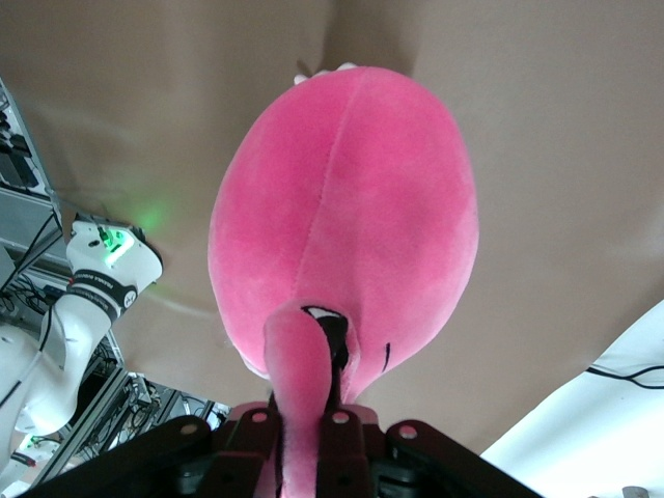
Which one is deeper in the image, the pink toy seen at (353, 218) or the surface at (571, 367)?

The surface at (571, 367).

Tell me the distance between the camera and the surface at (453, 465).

About 0.096 m.

